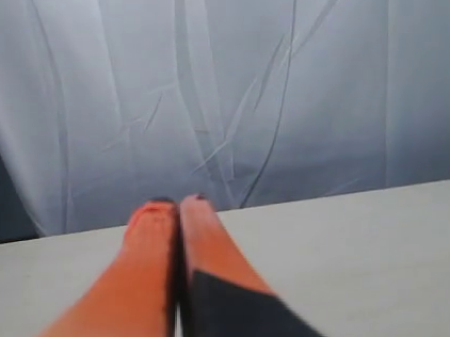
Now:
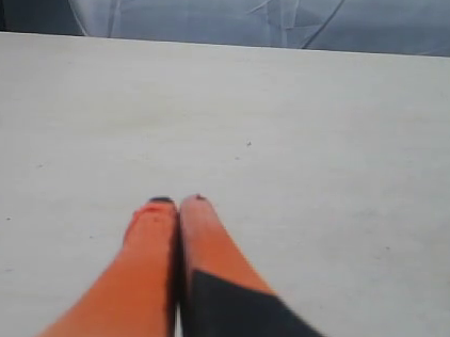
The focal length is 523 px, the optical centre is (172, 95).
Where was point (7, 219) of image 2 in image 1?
out of view
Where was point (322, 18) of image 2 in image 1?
[257, 167]
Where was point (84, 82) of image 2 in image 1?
[46, 295]
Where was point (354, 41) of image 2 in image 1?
[291, 180]
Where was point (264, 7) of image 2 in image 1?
[204, 167]
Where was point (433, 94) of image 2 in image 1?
[367, 236]
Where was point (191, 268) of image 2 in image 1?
on the gripper
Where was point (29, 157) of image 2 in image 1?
out of view
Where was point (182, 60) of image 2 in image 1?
hidden
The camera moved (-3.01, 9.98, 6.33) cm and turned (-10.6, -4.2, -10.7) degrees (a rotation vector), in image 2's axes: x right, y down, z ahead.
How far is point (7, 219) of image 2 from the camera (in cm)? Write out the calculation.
In image 1: out of view, so can't triangulate
Depth ~ 38.5 cm
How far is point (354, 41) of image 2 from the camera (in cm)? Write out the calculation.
In image 1: (291, 180)
Lens distortion: small
Corrected for the turn = (291, 180) rotated by (10.6, 4.2, 10.7) degrees = (321, 108)
Shift in y = 108 - 41 = 67 px
Pixels from centre = 108 - 95 = 13 px
Depth = (focal length * move down - pixels from centre * move ahead) / shift = (523 * 9.98 - 13 * 6.33) / 67 = (5219.54 - 82.29) / 67 = 5137.25 / 67 = 76.7 cm
